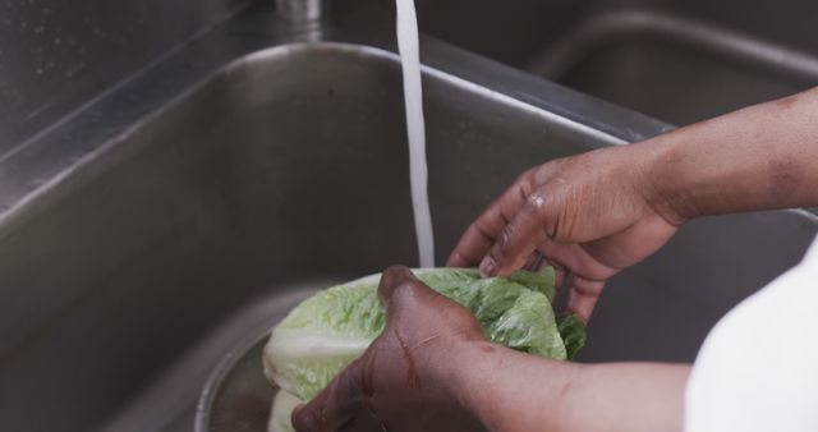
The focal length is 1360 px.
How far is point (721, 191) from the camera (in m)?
0.893
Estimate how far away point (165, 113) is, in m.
1.014
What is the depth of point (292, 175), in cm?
113.3
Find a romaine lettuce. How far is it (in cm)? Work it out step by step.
Position in the image: (364, 320)
Edges: (265, 348), (577, 320)
Size in the image = sqrt((577 - 265)^2 + (348 - 320)^2) = 313 px
Actual size: about 22.0 cm
Distance from the camera = focal length * actual size / size in the image = 1360 * 22.0 / 313 = 95.6 cm
